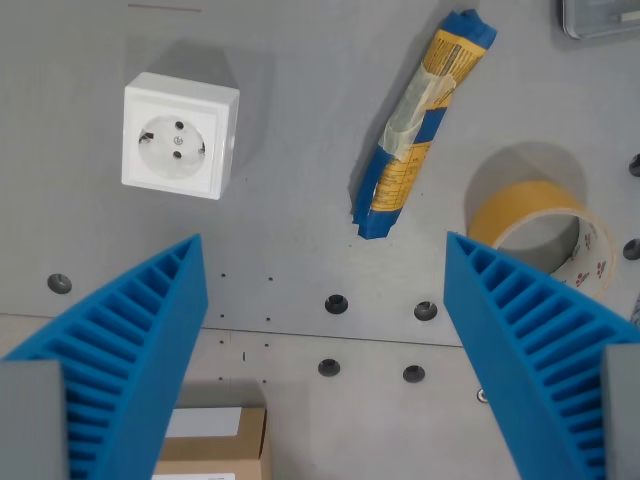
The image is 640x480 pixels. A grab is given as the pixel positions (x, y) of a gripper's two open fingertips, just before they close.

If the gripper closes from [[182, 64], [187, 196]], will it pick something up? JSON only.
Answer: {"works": true}

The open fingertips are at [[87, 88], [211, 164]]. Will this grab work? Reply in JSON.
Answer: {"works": false, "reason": "finger_hits_object"}

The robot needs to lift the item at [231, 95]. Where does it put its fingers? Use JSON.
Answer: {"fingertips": [[116, 122], [247, 144]]}

